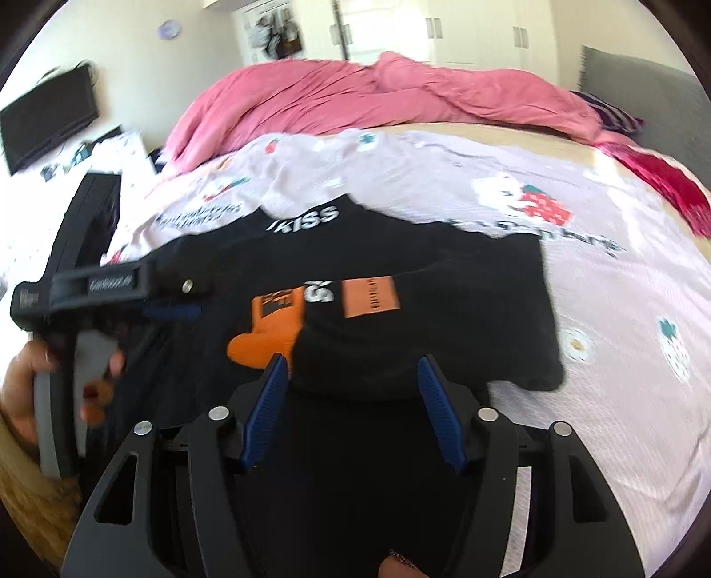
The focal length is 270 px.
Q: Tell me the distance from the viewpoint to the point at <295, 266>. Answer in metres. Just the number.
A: 0.273
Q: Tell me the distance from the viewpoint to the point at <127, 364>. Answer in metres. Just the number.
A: 0.200
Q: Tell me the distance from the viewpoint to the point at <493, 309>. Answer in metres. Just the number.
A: 0.183
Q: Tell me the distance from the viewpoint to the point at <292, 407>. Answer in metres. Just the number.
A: 0.163
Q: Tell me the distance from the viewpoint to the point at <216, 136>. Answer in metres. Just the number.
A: 0.775
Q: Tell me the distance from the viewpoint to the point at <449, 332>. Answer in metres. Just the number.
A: 0.184
